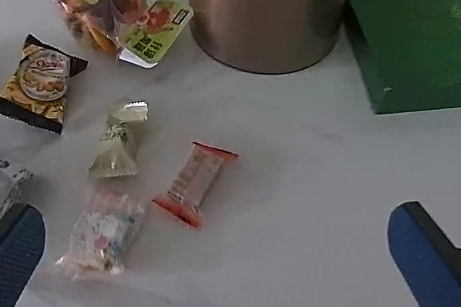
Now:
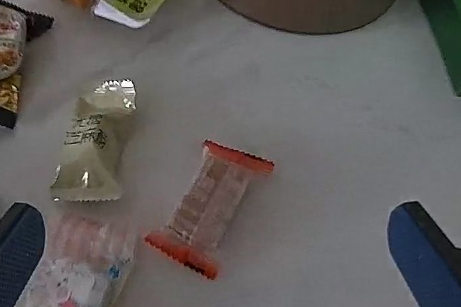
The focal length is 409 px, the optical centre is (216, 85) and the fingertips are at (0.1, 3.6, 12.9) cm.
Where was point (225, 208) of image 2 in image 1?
[204, 181]
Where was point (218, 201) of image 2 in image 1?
[199, 177]
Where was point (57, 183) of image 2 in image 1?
[94, 166]
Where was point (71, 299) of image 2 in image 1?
[102, 236]
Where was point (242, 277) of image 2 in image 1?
[217, 228]
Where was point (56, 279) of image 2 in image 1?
[91, 225]
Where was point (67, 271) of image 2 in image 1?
[99, 219]
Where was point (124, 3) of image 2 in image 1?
[140, 51]
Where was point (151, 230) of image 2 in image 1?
[156, 195]
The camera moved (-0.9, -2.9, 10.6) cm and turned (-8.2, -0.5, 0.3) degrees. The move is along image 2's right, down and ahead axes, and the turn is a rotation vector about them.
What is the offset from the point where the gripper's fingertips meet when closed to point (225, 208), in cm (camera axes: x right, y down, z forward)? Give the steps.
Same point in image 1: (204, 181)
Lens distortion: small
Without the rotation = (204, 181) rotated by (8.2, 0.5, -0.3) degrees = (208, 121)
Shift in y = 121 - 208 = -87 px
Pixels from centre = 121 - 85 = 36 px
Depth = (focal length * move down - pixels from centre * move ahead) / shift = (409 * (-2.9) - 36 * 10.6) / (-87) = (-1186.1 - 381.6) / (-87) = -1567.7 / (-87) = 18.0 cm
Right of the camera: about 0.4 cm
Down from the camera: about 5.6 cm
From the fingertips = (right, down, depth) - fingertips = (0.4, 5.6, 18.0) - (0.1, 3.6, 12.9) = (0.3, 2.0, 5.1) cm
Between the fingers? no
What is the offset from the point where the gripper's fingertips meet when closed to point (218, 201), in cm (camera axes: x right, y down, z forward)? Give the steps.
Same point in image 1: (199, 177)
Lens distortion: small
Without the rotation = (199, 177) rotated by (8.2, 0.5, -0.3) degrees = (203, 117)
Shift in y = 117 - 201 = -84 px
Pixels from centre = 117 - 85 = 32 px
Depth = (focal length * move down - pixels from centre * move ahead) / shift = (409 * (-2.9) - 32 * 10.6) / (-84) = (-1186.1 - 339.2) / (-84) = -1525.3 / (-84) = 18.2 cm
Right of the camera = (x - centre x) * depth / focal length = (218 - 216) * 18.2 / 409 = 0.1 cm
Down from the camera = (y - centre y) * depth / focal length = (201 - 85) * 18.2 / 409 = 5.2 cm
From the fingertips = (right, down, depth) - fingertips = (0.1, 5.2, 18.2) - (0.1, 3.6, 12.9) = (0.0, 1.6, 5.3) cm
Between the fingers? no
